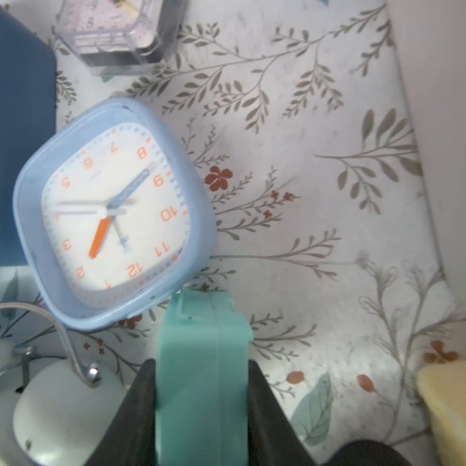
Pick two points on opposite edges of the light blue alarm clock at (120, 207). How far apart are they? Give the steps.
Physical span ≈ 9.3 cm
Endpoints: (26, 258), (194, 168)
Span in the image = √((194 − 26)² + (258 − 168)²) = 191 px
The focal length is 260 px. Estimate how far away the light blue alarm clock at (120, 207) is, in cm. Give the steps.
Distance = focal length × physical span ÷ span in the image = 260 × 9.3 ÷ 191 = 12.7 cm
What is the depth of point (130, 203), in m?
0.130
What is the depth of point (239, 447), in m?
0.074
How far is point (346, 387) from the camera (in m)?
0.123
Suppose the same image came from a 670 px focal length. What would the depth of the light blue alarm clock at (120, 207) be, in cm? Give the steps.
Distance = focal length × physical span ÷ span in the image = 670 × 9.3 ÷ 191 = 32.6 cm
